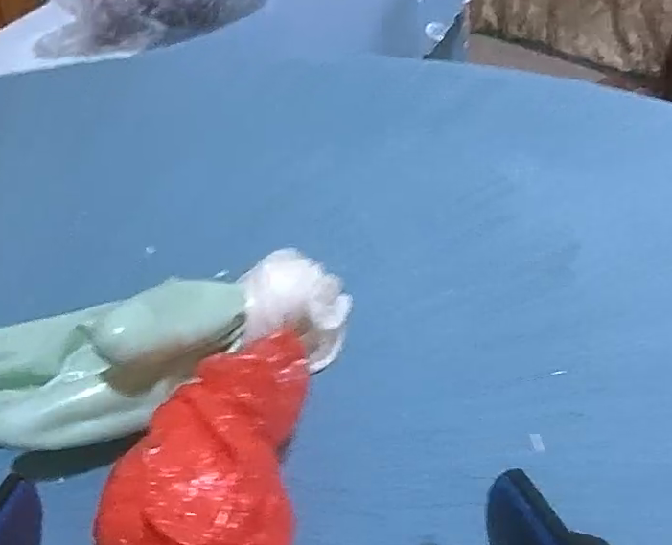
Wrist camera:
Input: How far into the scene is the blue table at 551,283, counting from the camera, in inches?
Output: Around 9.1 inches.
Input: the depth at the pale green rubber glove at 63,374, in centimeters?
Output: 16.0 centimeters, roughly.
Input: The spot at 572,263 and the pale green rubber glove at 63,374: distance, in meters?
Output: Approximately 0.202 meters.
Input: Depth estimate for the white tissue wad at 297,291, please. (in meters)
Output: Somewhere near 0.187 meters.
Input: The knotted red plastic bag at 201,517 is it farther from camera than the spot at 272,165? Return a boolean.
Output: false
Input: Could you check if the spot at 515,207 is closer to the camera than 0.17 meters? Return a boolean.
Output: false
